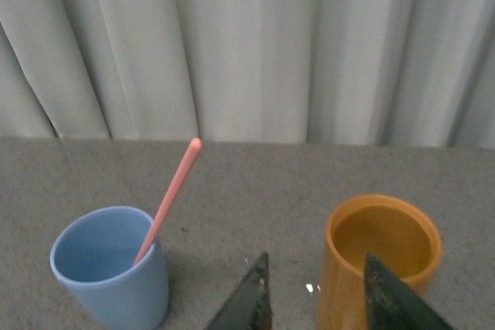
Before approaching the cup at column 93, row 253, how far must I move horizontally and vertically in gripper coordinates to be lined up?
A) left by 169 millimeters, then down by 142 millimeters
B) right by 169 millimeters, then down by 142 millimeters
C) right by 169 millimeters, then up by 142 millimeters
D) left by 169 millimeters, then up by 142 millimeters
A
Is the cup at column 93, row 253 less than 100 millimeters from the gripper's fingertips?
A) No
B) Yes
A
